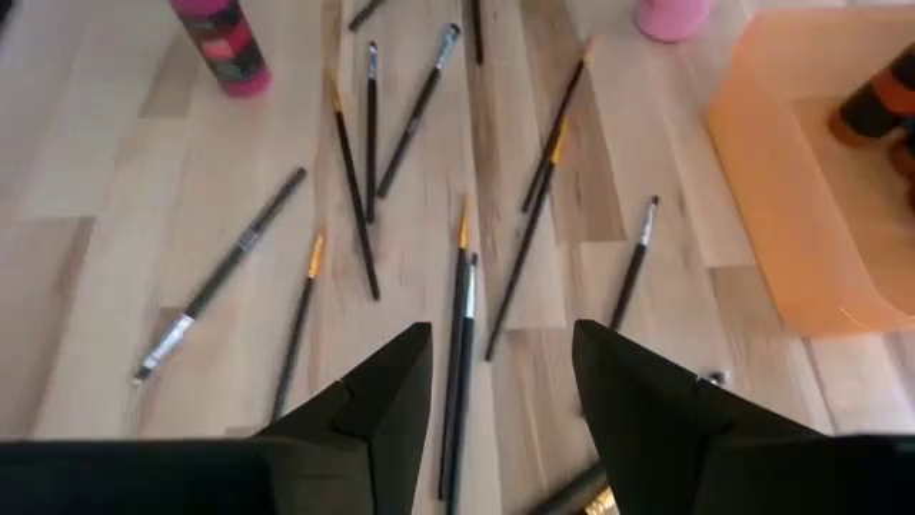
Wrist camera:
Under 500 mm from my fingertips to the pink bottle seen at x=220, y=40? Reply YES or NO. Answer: YES
